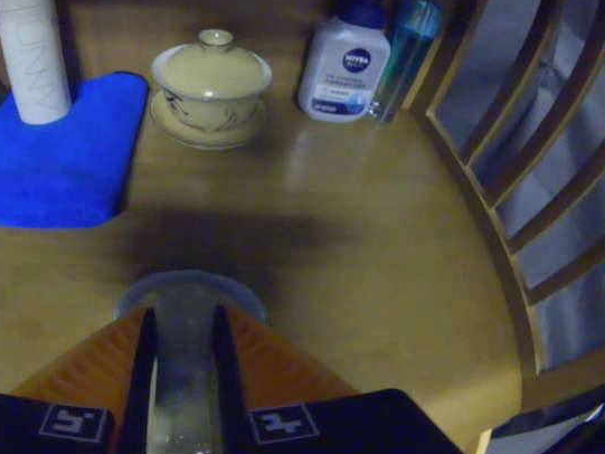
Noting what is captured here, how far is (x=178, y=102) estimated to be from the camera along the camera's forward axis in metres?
0.210

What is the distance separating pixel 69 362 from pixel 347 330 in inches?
5.92

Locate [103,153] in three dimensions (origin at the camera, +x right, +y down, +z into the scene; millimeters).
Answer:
(-128, -53, 204)

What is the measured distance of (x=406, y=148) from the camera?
320mm

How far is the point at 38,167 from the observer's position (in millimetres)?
180

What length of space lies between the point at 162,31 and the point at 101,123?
0.320 ft

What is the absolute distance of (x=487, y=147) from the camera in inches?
10.42

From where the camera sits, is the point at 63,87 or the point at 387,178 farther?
the point at 387,178

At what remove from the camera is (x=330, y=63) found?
25.1 cm

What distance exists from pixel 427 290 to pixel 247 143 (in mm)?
182

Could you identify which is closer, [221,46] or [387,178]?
[221,46]

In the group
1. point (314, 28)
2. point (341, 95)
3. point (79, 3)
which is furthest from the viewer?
point (341, 95)

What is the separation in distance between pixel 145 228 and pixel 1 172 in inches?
4.18

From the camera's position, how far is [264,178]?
0.830 feet

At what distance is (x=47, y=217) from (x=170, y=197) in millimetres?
81

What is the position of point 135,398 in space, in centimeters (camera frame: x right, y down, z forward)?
(-4.2, 5.9, 8.4)

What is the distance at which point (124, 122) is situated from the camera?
22.8 centimetres

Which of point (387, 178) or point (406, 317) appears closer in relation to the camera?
point (406, 317)

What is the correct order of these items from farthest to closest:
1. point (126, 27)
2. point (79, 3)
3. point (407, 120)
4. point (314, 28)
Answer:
1. point (407, 120)
2. point (314, 28)
3. point (126, 27)
4. point (79, 3)

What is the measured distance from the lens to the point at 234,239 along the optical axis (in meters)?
0.217

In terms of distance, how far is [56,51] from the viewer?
0.590ft

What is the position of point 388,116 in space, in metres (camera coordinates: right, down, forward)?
(0.089, -0.115, 0.328)

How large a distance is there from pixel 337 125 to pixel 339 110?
0.068 ft
